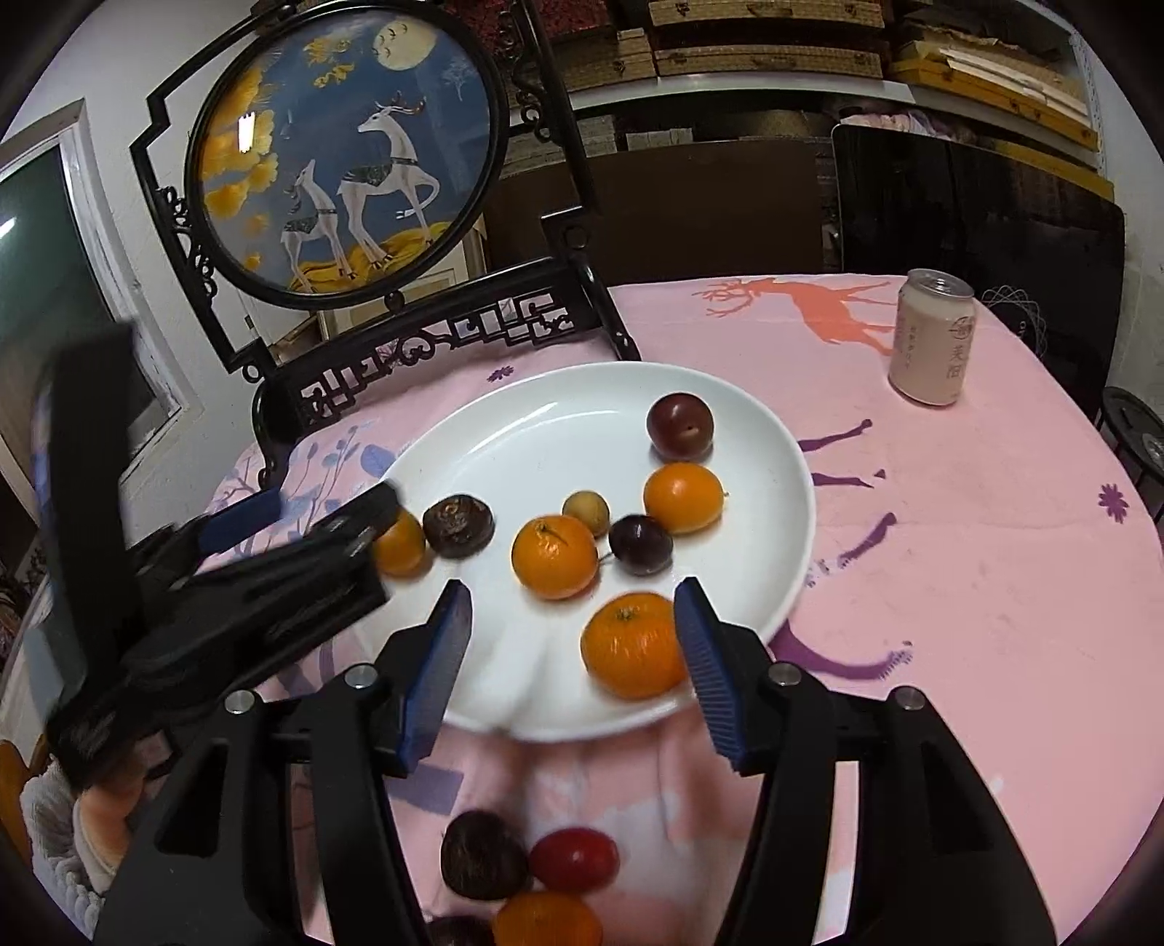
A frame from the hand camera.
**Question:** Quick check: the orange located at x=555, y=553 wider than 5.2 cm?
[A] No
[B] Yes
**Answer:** [A]

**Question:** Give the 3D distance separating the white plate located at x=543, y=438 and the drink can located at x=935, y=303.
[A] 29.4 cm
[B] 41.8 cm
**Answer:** [A]

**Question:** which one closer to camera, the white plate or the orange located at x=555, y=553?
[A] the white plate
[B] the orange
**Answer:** [B]

